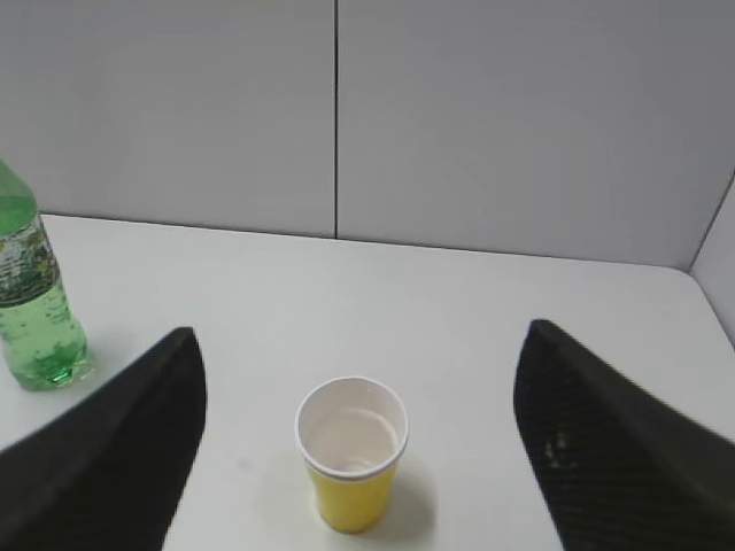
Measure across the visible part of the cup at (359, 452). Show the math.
Real size ≈ 9.6 cm
Edges: (336, 379), (380, 519)
Size in the image = sqrt((380 - 336)^2 + (519 - 379)^2) = 147 px
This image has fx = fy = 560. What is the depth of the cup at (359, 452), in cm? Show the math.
Depth = focal length * real size / size in the image = 560 * 9.6 / 147 = 36.6 cm
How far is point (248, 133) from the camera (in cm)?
57.6
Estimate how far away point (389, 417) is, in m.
0.365
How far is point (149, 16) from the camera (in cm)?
51.6
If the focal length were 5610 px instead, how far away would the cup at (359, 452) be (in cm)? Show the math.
Depth = focal length * real size / size in the image = 5610 * 9.6 / 147 = 366.4 cm
